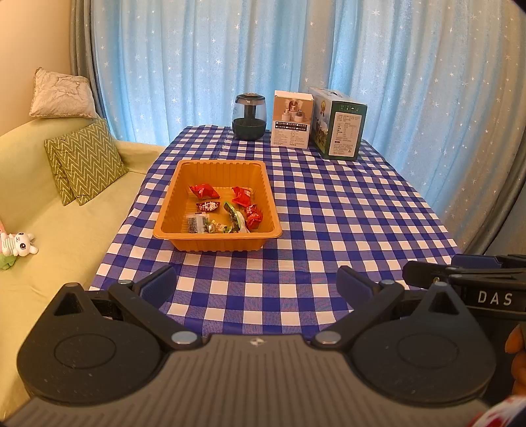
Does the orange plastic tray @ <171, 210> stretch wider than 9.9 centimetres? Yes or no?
Yes
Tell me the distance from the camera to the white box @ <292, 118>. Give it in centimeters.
79.7
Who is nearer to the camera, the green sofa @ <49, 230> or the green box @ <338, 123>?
green box
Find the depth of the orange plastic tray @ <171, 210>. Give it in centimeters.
45.5
